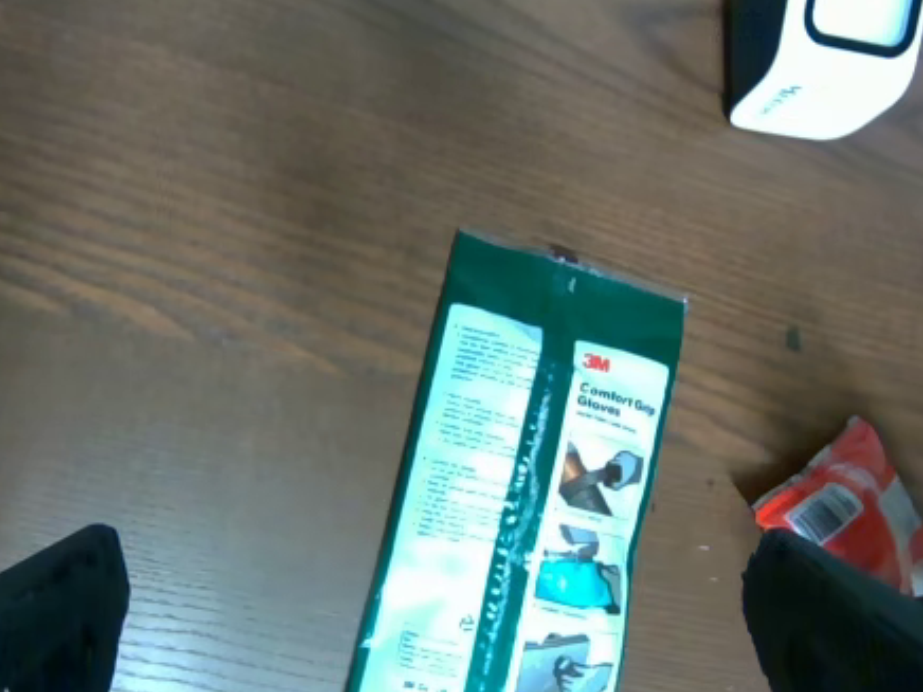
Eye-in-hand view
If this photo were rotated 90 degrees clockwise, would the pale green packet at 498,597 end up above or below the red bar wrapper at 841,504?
above
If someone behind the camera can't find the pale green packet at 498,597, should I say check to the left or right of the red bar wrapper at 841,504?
left
